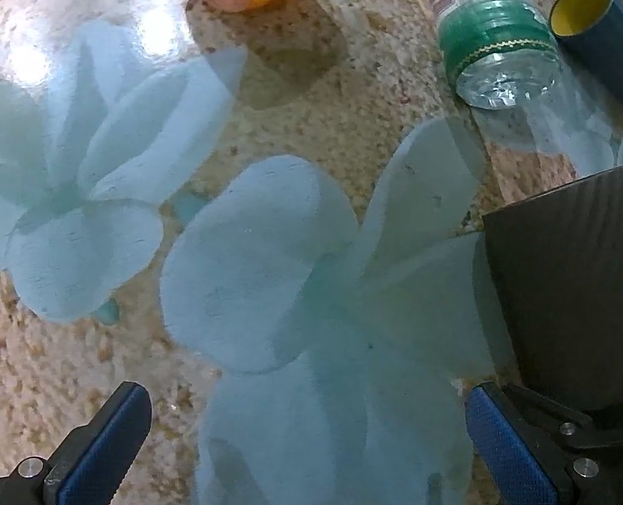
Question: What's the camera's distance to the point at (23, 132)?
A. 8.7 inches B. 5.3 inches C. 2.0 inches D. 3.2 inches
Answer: B.

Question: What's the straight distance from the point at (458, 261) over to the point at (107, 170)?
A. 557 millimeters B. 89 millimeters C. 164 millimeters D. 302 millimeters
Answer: C.

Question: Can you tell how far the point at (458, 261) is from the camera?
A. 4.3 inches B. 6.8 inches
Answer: B.

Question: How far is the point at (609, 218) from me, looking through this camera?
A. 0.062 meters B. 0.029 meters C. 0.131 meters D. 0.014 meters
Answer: C.

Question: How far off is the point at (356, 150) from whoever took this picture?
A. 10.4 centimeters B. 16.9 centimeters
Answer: B.

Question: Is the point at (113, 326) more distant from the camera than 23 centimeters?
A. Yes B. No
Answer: B.

